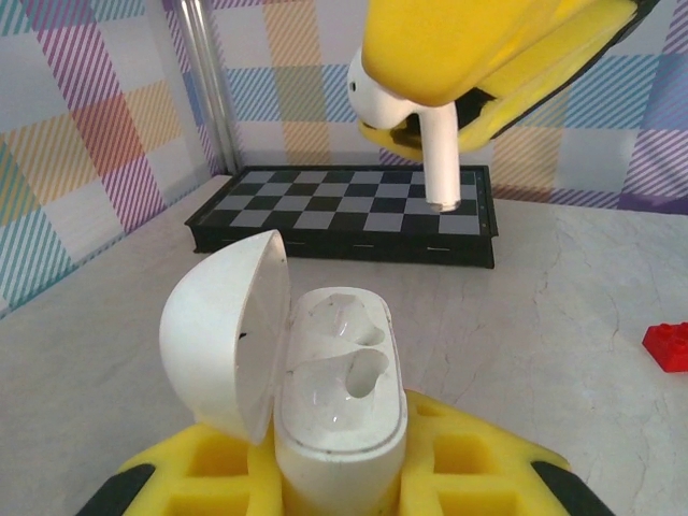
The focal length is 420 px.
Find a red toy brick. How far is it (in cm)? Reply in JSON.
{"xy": [664, 341], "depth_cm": 31.9}
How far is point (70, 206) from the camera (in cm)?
53.7
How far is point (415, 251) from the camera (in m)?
0.45
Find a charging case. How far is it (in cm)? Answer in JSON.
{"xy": [249, 360], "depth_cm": 6.3}
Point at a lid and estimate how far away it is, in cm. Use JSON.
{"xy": [226, 314], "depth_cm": 5.6}
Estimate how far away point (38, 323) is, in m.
0.44
